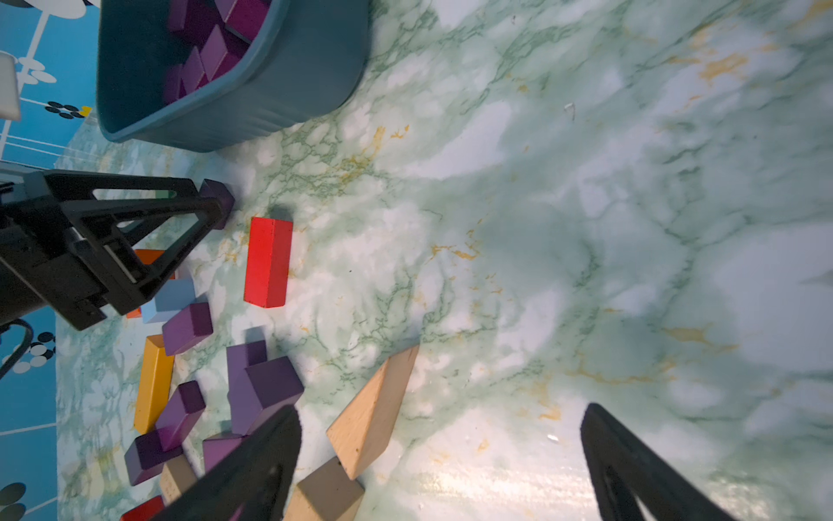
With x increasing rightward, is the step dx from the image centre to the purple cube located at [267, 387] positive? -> No.
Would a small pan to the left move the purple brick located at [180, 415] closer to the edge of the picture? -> No.
